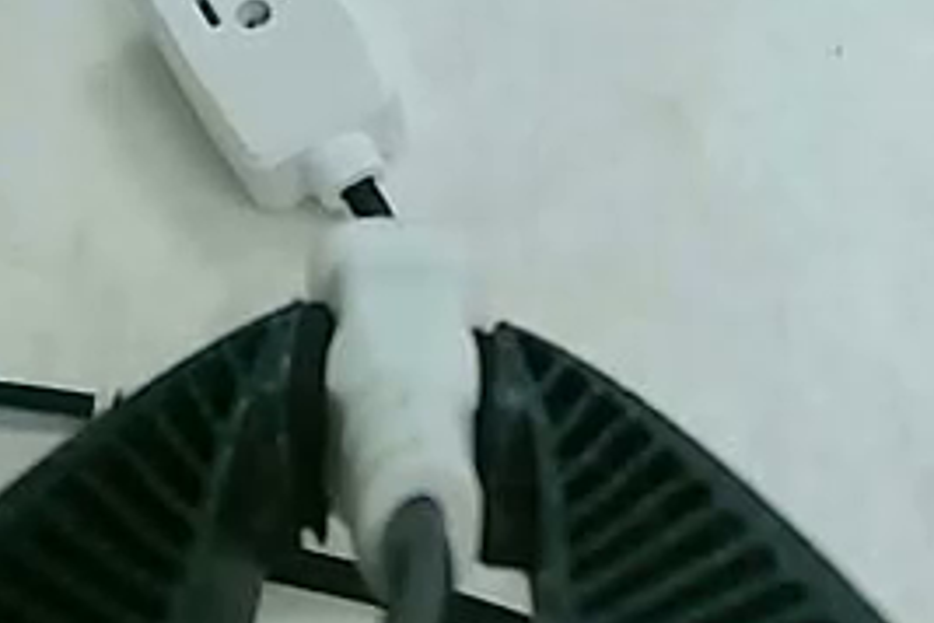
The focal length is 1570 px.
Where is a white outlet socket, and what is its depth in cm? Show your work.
Pixel: (260, 40)
Edges: (180, 89), (343, 2)
Apparent span = sqrt((343 - 180)^2 + (89 - 2)^2) = 185 px
Real span ≈ 3.0 cm
Depth = focal length * real span / apparent span = 1570 * 3.0 / 185 = 25.5 cm
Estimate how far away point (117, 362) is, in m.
0.24
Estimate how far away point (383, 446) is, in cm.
12.2
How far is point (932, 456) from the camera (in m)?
0.22
